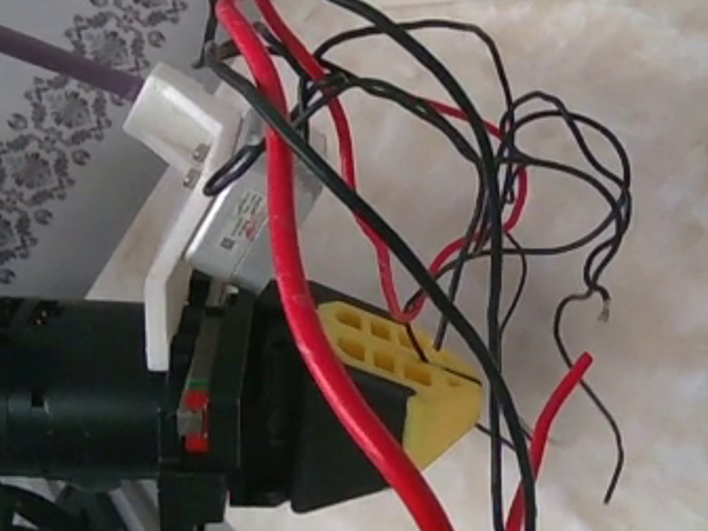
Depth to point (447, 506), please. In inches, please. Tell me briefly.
From the lens, point (447, 506) is about 14.0 in away.
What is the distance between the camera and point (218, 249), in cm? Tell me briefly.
From the lens, point (218, 249) is about 23.0 cm away.
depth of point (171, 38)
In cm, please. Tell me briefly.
Point (171, 38) sits 73.6 cm from the camera.
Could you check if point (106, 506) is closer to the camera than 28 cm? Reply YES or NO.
NO.
